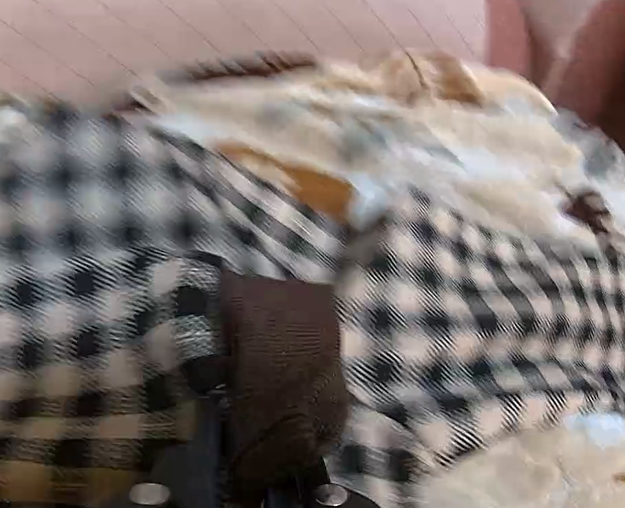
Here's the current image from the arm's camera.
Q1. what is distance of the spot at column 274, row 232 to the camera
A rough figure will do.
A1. 9 inches

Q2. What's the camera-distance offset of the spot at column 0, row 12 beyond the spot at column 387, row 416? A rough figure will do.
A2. 4 inches

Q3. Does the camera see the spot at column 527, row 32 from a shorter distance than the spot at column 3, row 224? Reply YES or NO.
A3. NO

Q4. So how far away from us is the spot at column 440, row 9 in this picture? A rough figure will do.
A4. 15 inches

